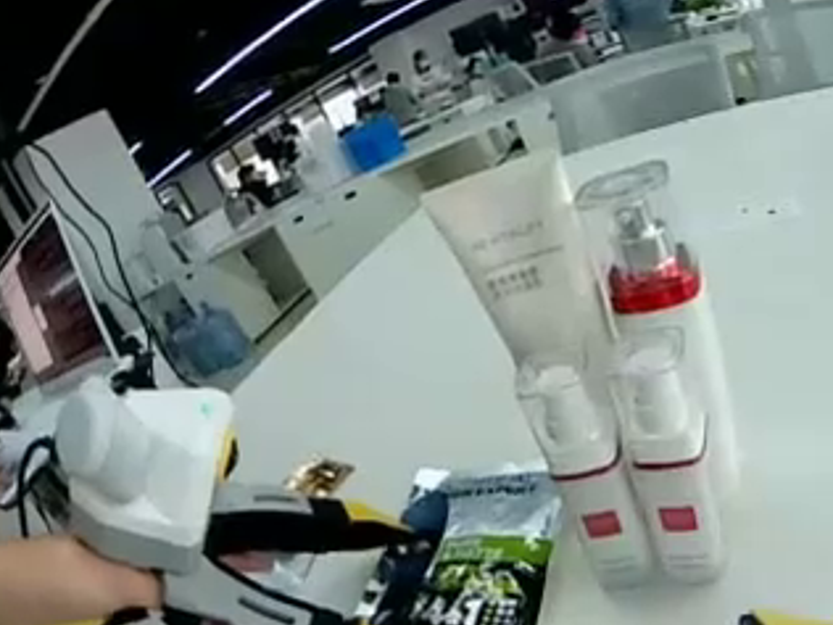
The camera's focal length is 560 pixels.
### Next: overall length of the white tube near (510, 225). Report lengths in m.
0.078 metres

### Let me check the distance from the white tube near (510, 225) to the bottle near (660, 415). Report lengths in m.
0.094 metres

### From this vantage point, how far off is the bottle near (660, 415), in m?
0.176 metres

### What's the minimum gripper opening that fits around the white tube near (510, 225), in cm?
4.9 centimetres

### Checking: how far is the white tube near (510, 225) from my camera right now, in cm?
21.2 centimetres

